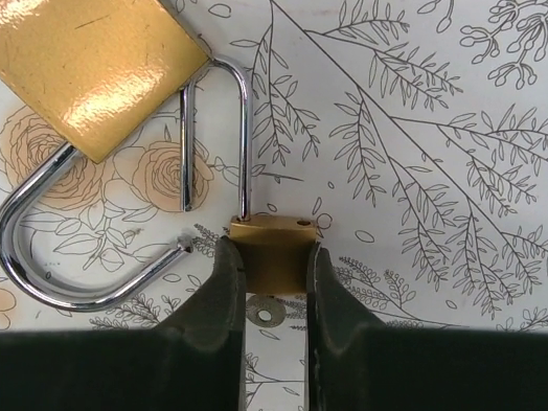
the small brass padlock at (273, 249)/the larger brass padlock at (71, 39) closer to camera:
The larger brass padlock
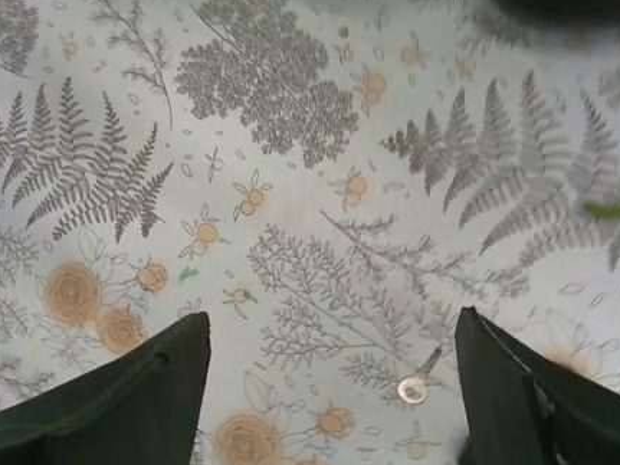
the small silver key at (413, 386)/the spot at pixel (36, 212) closer to camera:
The small silver key at (413, 386)
